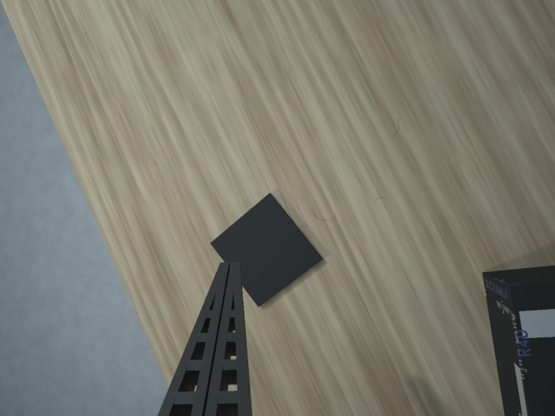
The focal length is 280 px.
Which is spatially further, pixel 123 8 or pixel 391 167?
pixel 123 8

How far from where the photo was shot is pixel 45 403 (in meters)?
1.094

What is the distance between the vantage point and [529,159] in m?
0.166

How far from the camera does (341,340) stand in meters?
0.194

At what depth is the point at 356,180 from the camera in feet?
0.614

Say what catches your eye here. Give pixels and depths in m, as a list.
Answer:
- tile (266, 249): 0.199 m

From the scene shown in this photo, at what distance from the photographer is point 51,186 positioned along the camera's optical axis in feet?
3.429

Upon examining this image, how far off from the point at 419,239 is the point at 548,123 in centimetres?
9.9

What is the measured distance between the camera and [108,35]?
0.728ft

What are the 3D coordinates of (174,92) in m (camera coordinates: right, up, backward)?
(-0.079, 0.088, -0.212)

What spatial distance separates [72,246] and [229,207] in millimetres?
1114

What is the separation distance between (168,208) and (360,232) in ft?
0.478

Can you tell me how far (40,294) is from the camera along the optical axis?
1077mm

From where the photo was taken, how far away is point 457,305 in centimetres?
17.7

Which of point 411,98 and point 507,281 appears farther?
point 411,98

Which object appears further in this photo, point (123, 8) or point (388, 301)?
point (123, 8)

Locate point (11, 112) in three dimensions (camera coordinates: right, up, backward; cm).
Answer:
(-103.0, 37.1, -107.0)

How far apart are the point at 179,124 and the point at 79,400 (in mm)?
1353
